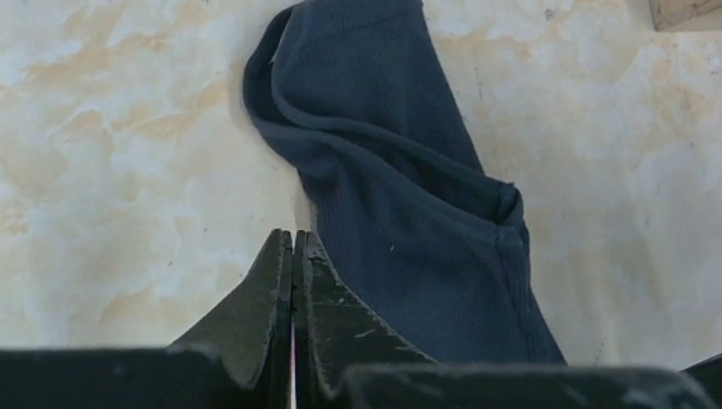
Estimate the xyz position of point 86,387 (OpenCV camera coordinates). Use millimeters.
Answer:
(-15, 10, 32)

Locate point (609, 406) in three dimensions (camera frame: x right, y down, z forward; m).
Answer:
(0.013, 0.011, 0.034)

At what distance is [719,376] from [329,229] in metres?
0.164

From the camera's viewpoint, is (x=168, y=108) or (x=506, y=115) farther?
(x=506, y=115)

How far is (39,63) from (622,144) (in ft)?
0.872

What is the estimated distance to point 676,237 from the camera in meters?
0.314

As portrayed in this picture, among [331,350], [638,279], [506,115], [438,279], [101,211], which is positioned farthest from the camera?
[638,279]

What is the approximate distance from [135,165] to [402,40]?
118mm

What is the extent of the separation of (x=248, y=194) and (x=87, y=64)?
3.12 inches

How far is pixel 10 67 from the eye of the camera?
0.204 meters

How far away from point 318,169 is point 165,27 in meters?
0.083

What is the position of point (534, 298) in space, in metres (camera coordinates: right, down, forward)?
(0.070, 0.038, 0.256)

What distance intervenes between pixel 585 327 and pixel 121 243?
0.209 metres

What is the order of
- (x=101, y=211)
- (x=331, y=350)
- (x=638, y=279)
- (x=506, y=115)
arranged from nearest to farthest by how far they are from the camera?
1. (x=331, y=350)
2. (x=101, y=211)
3. (x=506, y=115)
4. (x=638, y=279)

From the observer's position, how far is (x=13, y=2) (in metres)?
0.206

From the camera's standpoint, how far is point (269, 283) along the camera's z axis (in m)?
0.105

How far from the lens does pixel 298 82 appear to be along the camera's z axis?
0.745ft

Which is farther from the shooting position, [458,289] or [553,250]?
[553,250]

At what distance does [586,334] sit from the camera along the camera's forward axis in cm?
29.0

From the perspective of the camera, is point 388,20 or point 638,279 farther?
point 638,279

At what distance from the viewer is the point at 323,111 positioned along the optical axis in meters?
0.230

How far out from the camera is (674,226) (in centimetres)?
31.4

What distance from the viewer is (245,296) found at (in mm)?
99
